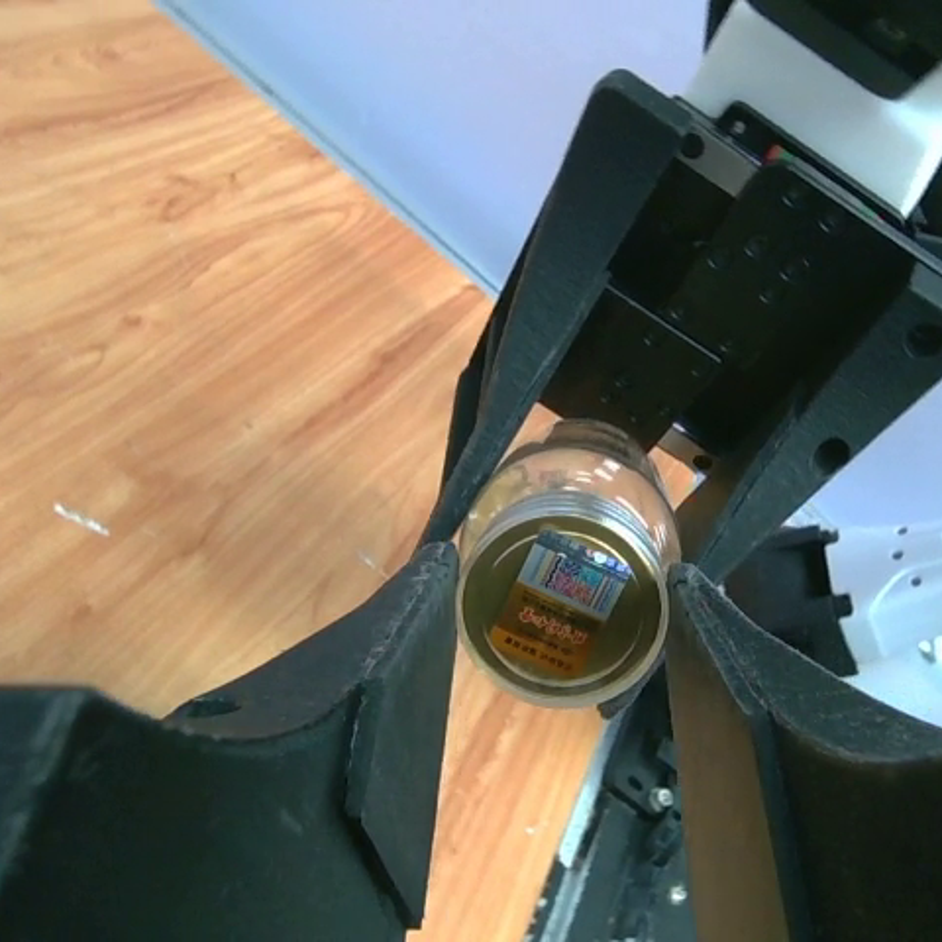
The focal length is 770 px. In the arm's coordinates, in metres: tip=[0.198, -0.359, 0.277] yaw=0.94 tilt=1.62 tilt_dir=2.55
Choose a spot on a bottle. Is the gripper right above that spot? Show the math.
Bottle: pixel (570, 550)
Where the gripper would land: (563, 573)
Gap right in the picture ≈ -0.006 m
Gap up in the picture ≈ -0.004 m
Picture right, in the arm's axes = (cos(yaw), sin(yaw)) = (cos(0.94), sin(0.94)) = (0.590, 0.808)
Picture up, in the arm's axes = (-sin(yaw), cos(yaw)) = (-0.808, 0.590)
Move = gap right × picture right + gap up × picture up = -0.006 × (0.590, 0.808) + (-0.004) × (-0.808, 0.590) = (0.000, -0.007) m
New position = tip + move = (0.198, -0.359) + (0.000, -0.007) = (0.198, -0.366) m
Length of the move = √(0.000² + (-0.007)²) = 0.007 m
Lined up (within 0.02 m)? 0.007 < 0.02, so yes
